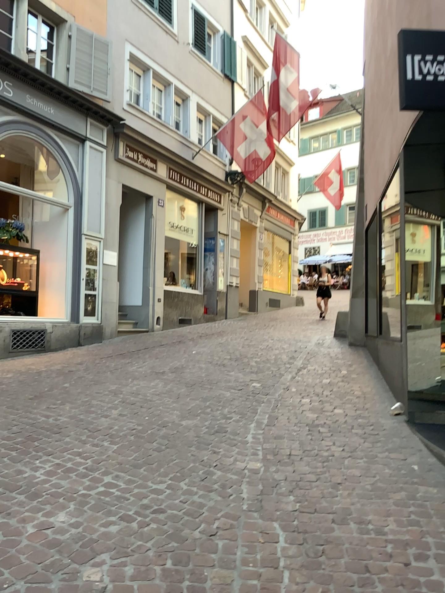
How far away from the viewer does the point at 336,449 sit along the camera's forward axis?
11.9ft

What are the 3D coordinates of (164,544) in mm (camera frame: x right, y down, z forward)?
(-269, 1202, 2330)

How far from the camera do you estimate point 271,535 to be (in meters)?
2.48

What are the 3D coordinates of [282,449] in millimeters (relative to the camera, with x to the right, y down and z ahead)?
(454, 1183, 3662)

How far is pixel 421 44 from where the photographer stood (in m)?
2.78

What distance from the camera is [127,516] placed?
2537 millimetres

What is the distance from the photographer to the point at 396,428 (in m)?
4.11

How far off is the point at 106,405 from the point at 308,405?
76.4 inches

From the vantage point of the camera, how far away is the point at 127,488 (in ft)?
9.36

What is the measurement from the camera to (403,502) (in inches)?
111

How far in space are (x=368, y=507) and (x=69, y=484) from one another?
1.71 metres

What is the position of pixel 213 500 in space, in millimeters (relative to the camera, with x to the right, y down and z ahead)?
(-48, 1202, 2818)

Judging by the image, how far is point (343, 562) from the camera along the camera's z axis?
2.26 meters

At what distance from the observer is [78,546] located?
2.24 metres
